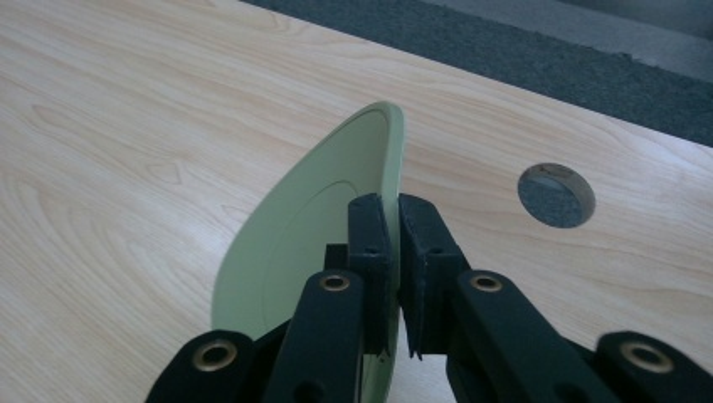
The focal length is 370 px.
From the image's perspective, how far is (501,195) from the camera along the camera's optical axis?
9.55 inches

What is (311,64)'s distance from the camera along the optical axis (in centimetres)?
30.5

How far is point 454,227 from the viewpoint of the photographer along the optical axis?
0.232m

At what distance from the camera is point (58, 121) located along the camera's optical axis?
0.925ft

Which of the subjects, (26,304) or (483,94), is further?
(483,94)

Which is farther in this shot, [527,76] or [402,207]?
[527,76]

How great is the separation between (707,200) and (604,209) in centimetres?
6.7

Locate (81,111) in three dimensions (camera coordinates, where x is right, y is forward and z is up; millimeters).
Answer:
(-217, 287, 71)

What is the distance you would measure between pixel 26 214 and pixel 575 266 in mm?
356

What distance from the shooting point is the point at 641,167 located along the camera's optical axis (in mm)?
250

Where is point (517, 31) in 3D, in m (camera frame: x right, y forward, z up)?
(0.531, 1.198, 0.562)

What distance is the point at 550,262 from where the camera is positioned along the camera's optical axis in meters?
0.220

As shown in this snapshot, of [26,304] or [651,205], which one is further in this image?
[651,205]

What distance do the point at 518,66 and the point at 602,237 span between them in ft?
3.472

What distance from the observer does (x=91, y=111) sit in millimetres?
286

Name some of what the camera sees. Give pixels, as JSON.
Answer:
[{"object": "plain plate", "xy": [310, 227]}]

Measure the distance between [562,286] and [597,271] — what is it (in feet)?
0.082

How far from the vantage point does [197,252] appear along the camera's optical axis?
228mm
